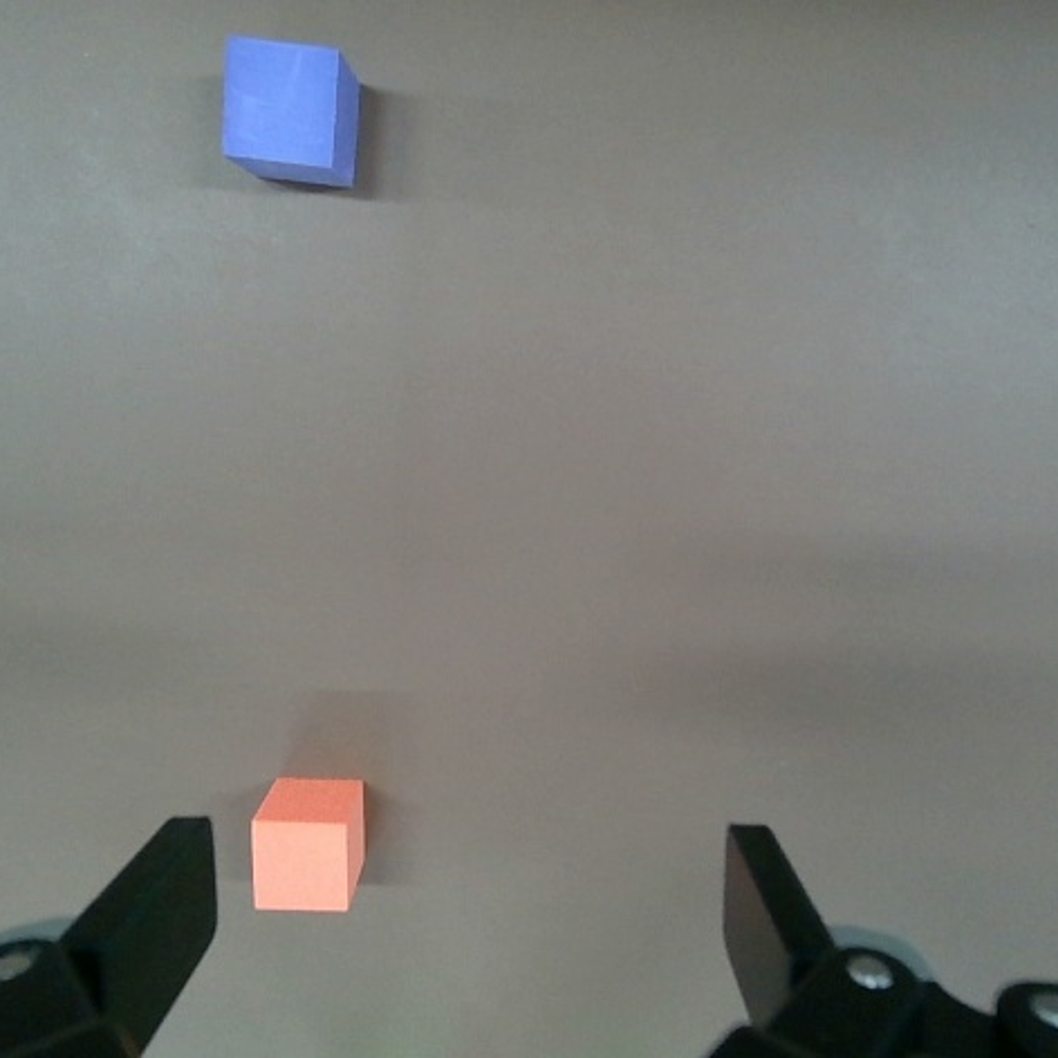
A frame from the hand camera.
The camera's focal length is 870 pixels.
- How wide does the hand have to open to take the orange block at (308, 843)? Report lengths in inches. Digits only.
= 3
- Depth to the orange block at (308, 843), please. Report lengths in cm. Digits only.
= 55
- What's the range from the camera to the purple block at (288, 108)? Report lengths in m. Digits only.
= 0.45
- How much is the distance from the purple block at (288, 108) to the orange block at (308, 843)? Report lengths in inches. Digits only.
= 17
